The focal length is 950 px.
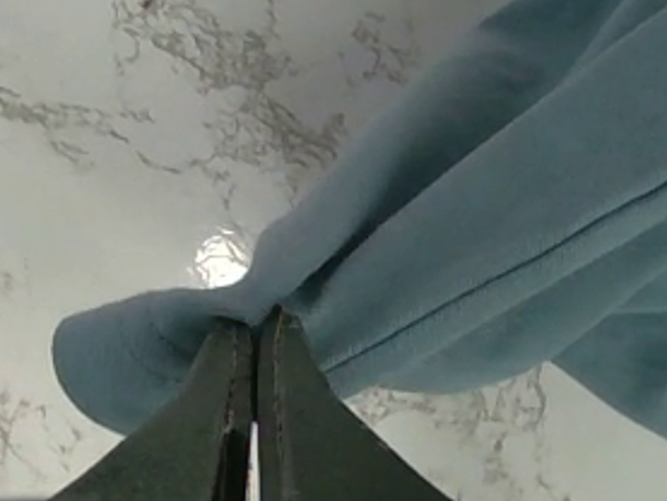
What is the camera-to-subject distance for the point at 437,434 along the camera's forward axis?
0.359 meters

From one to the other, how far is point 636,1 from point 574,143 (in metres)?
0.066

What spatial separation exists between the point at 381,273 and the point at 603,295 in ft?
0.491

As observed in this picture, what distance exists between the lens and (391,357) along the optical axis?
16.0cm

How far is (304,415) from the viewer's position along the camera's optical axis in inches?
3.96

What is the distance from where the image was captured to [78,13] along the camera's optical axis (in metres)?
0.333

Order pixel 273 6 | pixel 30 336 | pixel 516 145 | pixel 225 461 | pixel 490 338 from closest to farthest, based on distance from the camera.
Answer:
pixel 225 461
pixel 516 145
pixel 490 338
pixel 273 6
pixel 30 336

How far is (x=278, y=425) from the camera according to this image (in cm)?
9.8

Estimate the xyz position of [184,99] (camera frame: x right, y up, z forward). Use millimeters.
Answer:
(-54, 55, 338)

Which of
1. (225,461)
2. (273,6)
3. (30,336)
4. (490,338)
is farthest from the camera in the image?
(30,336)

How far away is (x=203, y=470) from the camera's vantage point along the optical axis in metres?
0.086

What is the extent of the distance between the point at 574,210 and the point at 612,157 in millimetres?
13

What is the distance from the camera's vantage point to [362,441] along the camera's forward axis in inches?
3.72

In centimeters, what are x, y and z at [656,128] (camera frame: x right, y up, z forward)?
(5.7, 2.2, 17.2)

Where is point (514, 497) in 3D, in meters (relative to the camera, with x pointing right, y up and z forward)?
(0.067, -0.092, 0.363)

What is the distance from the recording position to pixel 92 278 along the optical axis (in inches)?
13.76

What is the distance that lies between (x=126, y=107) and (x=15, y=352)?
10.4 centimetres

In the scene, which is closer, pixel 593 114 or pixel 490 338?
pixel 593 114

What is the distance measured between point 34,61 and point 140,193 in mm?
62

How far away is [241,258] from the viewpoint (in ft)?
1.144

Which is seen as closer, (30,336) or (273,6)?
(273,6)

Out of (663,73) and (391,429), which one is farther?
(391,429)
